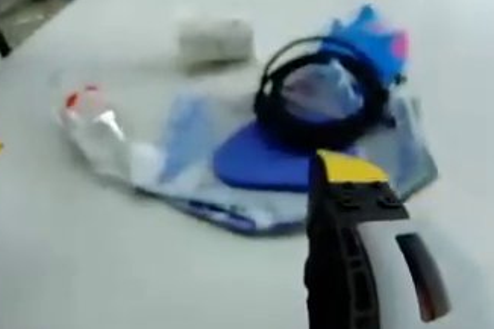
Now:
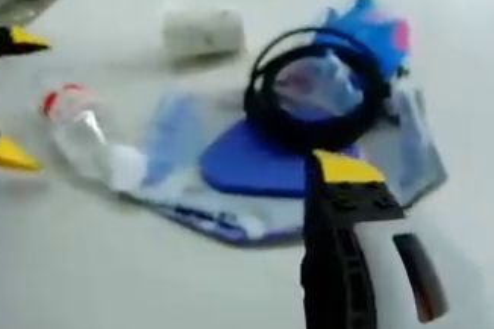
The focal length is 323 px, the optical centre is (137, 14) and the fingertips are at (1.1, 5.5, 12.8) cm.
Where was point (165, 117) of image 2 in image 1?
[180, 118]
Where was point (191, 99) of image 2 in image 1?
[204, 102]
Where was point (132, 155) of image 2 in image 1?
[149, 153]
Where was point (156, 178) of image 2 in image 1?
[172, 174]
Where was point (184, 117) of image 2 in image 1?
[197, 118]
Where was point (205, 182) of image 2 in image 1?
[217, 178]
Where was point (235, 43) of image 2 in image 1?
[245, 50]
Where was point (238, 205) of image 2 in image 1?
[248, 198]
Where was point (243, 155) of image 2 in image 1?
[252, 153]
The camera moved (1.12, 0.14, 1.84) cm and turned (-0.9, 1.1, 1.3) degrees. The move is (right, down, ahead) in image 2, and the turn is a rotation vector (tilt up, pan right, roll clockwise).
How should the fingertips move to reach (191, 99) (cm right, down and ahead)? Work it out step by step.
Match in image 1: (204, 102)
Lens distortion: small
Without the rotation = (204, 102) rotated by (0.9, -1.1, -1.3) degrees = (199, 95)
Parallax in x = 199 - 191 = 8 px, too small to triangulate
Depth by eye: about 26.6 cm
Right of the camera: about 4.6 cm
Down from the camera: about 7.3 cm
Offset = (right, down, depth) - fingertips = (4.6, 7.3, 26.6) - (1.1, 5.5, 12.8) = (3.5, 1.8, 13.8) cm
Between the fingers? no
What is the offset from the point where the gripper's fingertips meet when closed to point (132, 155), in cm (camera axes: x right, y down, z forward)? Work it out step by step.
Match in image 1: (149, 153)
Lens distortion: too large to triangulate
Depth by eye: about 20.7 cm
Right of the camera: about -0.4 cm
Down from the camera: about 9.7 cm
Offset = (right, down, depth) - fingertips = (-0.4, 9.7, 20.7) - (1.1, 5.5, 12.8) = (-1.5, 4.2, 7.9) cm
Between the fingers? no
